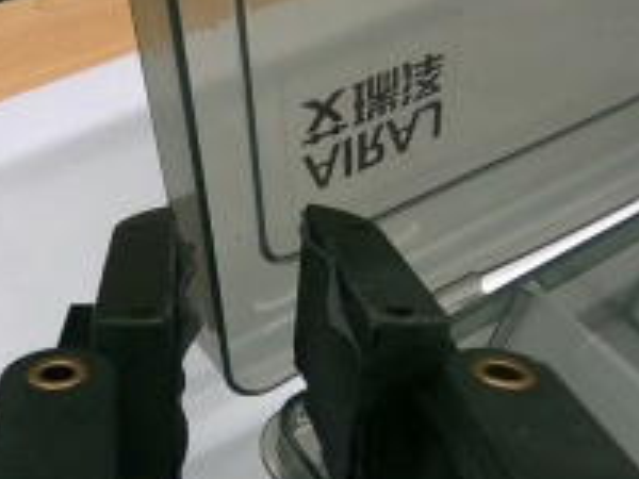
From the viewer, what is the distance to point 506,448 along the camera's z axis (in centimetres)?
6.6

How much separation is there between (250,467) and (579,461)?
0.083 m

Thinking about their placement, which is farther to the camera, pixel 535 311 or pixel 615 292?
pixel 615 292

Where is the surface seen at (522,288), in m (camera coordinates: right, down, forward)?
(0.030, 0.008, 0.110)

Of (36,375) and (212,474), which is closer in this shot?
(36,375)

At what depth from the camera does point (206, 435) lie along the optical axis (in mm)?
139

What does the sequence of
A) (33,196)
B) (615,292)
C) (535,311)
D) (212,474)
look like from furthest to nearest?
(33,196) → (615,292) → (212,474) → (535,311)

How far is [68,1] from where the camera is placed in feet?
0.956

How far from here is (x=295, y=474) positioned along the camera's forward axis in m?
0.085

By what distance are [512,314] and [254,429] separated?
0.192 feet

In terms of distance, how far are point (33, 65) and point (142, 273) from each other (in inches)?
8.05

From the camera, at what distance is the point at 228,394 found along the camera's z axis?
146 millimetres

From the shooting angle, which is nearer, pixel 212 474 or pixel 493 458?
pixel 493 458

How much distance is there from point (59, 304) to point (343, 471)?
99mm

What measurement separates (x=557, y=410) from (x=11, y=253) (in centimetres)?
14.0

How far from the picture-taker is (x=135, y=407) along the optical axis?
0.254ft

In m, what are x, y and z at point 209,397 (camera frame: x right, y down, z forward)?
(-0.024, 0.034, 0.145)

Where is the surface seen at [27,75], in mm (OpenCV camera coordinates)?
(-111, -63, 254)

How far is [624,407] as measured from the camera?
103mm

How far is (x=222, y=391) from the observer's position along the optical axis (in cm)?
14.6

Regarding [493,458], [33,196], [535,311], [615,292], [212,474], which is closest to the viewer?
[493,458]

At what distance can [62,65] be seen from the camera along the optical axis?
259 mm

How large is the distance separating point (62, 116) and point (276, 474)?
0.155 metres
